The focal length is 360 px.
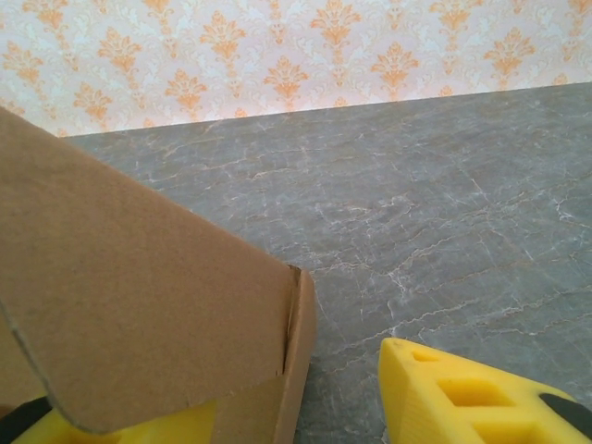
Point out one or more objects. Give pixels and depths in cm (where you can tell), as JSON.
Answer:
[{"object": "wallpapered wall", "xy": [296, 55], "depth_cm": 46.8}, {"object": "box", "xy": [139, 305]}]

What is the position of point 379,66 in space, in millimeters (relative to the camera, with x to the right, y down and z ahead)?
(104, -200, 470)

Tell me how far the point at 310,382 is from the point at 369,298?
2.62 inches

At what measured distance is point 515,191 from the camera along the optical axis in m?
0.299

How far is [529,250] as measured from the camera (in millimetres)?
247

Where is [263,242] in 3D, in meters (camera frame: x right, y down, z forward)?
(-0.029, 0.019, 0.289)

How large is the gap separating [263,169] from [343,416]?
0.256 m

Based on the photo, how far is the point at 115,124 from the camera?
540 mm

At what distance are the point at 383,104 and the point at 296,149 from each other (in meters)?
0.145

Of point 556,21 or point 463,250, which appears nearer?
point 463,250

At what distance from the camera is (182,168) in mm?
403

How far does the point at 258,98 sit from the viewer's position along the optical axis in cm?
50.5

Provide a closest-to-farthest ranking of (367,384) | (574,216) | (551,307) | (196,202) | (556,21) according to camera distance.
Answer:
(367,384) → (551,307) → (574,216) → (196,202) → (556,21)

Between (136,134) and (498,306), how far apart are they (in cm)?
47.7

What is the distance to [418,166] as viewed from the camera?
0.345 metres

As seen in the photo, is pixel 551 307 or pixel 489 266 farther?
pixel 489 266

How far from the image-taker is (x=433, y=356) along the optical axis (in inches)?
3.11

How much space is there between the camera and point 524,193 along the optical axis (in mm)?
294
